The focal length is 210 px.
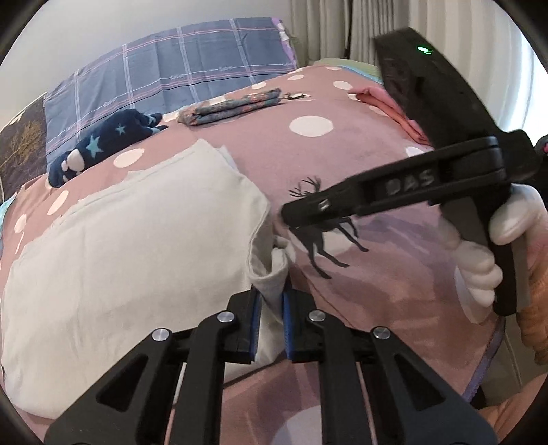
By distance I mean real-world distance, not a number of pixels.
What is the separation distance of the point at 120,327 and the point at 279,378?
0.12 meters

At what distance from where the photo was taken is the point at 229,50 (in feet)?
2.71

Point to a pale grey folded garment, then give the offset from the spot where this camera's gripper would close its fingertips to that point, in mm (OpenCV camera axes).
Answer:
(130, 246), offset (-137, -11, 41)

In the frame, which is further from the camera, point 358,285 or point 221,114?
point 221,114

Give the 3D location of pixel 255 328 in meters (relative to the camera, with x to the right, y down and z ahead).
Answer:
(-0.006, 0.042, 0.076)

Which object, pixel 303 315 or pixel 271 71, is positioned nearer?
pixel 303 315

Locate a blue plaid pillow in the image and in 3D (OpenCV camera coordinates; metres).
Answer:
(192, 75), at (-0.384, -0.711, 0.784)

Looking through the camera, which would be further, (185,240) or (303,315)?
(185,240)

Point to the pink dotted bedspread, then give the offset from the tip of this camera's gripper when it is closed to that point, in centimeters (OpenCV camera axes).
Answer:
(343, 164), offset (8.8, -10.6, 11.1)

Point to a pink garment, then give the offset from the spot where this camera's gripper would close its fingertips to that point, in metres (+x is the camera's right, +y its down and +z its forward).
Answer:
(387,106), offset (0.237, -0.271, 0.203)

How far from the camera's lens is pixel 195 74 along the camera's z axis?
789mm

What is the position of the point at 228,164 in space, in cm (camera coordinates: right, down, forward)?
(-5.1, -6.8, 23.9)

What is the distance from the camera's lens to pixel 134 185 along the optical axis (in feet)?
0.80

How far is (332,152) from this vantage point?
258 mm

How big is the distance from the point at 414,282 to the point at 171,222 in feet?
0.75

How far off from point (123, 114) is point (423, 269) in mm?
576

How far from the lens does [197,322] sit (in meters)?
0.13

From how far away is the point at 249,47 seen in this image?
859 millimetres

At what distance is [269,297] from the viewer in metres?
0.10

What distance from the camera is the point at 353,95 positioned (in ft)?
1.58

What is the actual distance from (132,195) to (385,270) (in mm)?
293

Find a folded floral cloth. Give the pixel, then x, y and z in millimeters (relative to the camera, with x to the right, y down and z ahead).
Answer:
(236,106), at (-68, -227, 365)
